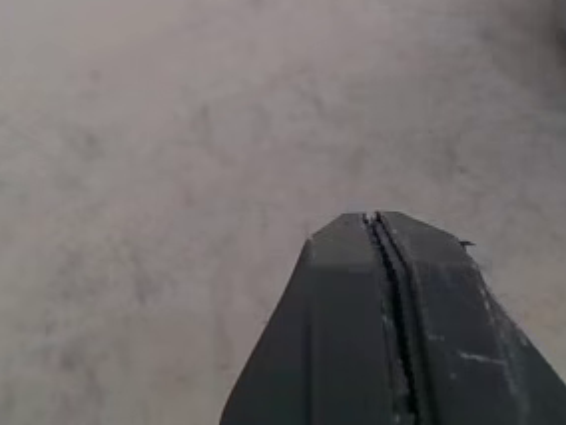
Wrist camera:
the surface at <126, 254> distance from lens	0.178 metres
distance from camera to the surface at <188, 216>	0.182 metres
closer: the surface at <341, 138> or the surface at <417, 254>	The surface at <417, 254>
the surface at <513, 344> or the surface at <150, 80> in front	The surface at <513, 344>
distance from camera to the surface at <481, 192>	0.169 metres
